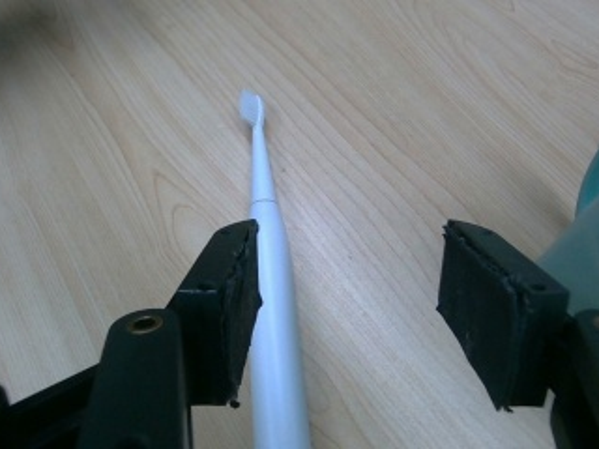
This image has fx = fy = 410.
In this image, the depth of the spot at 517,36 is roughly 28.6 cm.
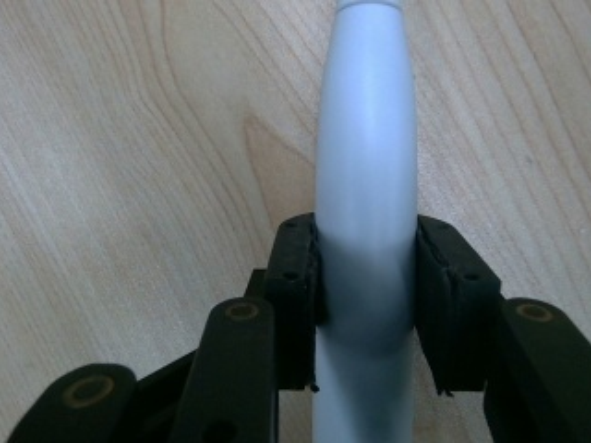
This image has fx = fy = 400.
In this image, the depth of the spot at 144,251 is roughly 11.8 cm.
